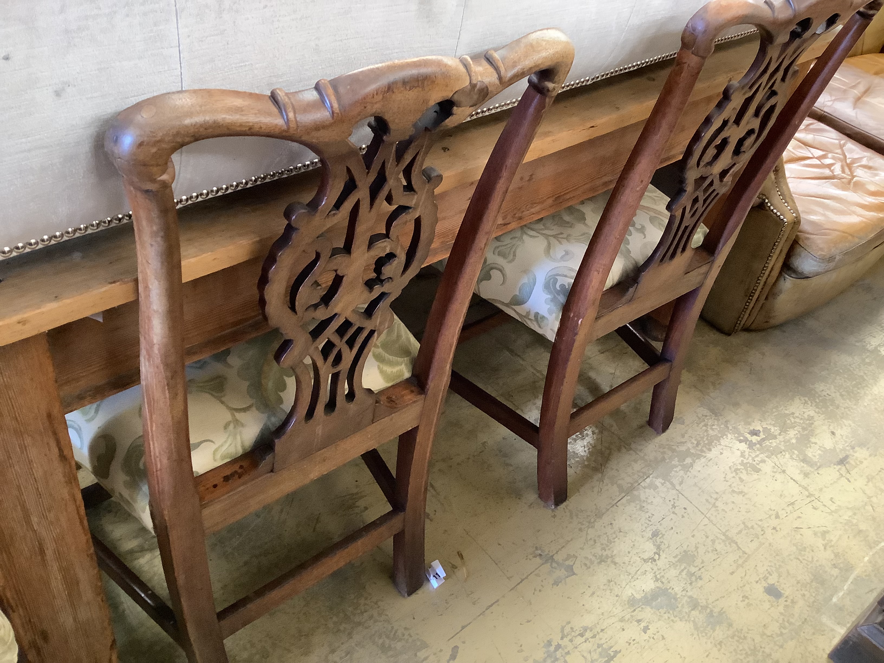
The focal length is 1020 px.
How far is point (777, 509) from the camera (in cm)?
218.7
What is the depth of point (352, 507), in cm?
204.2
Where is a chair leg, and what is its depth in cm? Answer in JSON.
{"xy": [414, 510], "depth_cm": 173.0}
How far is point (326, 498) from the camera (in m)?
2.051
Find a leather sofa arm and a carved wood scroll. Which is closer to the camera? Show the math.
Leather sofa arm: pixel (754, 256), depth ≈ 245.2 cm
Carved wood scroll: pixel (347, 276), depth ≈ 124.3 cm
Compare the depths: 124.3 < 245.2
Closer: carved wood scroll
